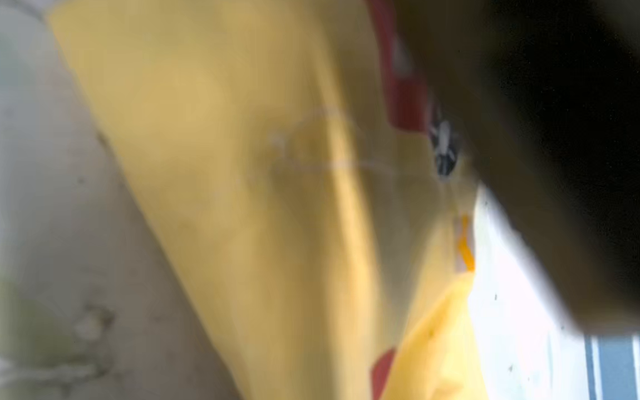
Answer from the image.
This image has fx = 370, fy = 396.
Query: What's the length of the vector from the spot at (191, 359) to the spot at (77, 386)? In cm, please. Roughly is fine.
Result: 2 cm
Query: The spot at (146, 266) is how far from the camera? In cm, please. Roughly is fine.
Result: 7 cm
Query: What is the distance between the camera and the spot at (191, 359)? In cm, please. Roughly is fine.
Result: 8 cm
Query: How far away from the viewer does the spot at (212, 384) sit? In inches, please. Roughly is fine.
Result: 3 in
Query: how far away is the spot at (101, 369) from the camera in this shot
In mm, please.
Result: 64 mm
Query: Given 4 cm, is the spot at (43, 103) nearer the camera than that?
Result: no
